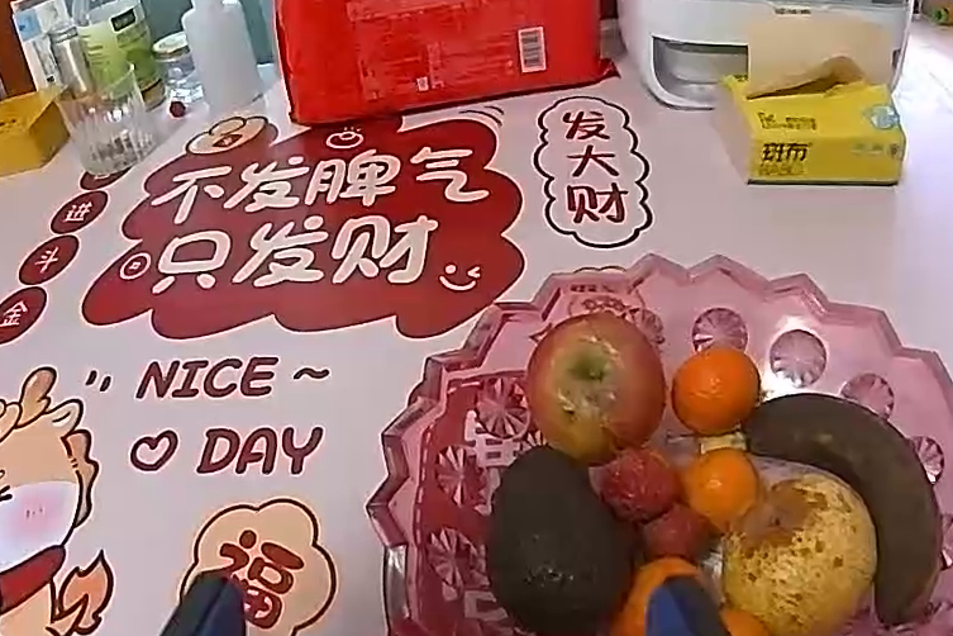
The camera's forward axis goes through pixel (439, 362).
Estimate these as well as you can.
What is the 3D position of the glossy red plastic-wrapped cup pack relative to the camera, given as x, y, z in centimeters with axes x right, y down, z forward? [0.0, -29.7, 60.3]
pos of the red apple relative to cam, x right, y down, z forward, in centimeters [6.4, -0.2, 32.4]
